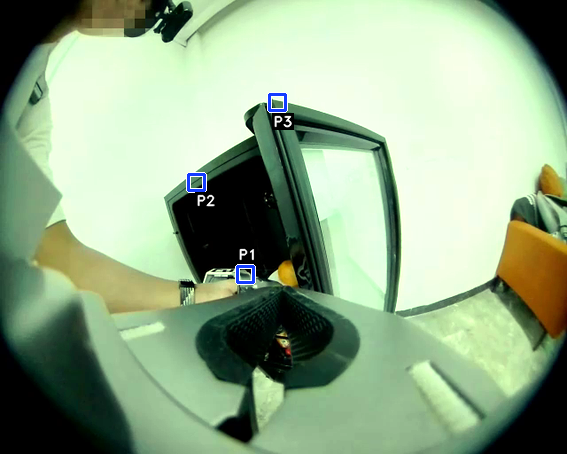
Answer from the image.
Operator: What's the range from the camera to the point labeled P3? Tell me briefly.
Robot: The point labeled P3 sits 106 mm from the camera.
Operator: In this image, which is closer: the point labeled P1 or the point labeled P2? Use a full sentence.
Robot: Looking at the point labeled P1 and the point labeled P2, the camera sits closer to the point labeled P2.
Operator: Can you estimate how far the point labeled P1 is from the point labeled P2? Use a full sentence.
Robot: distance from the point labeled P2 to the point labeled P1 is roughly 226 mm
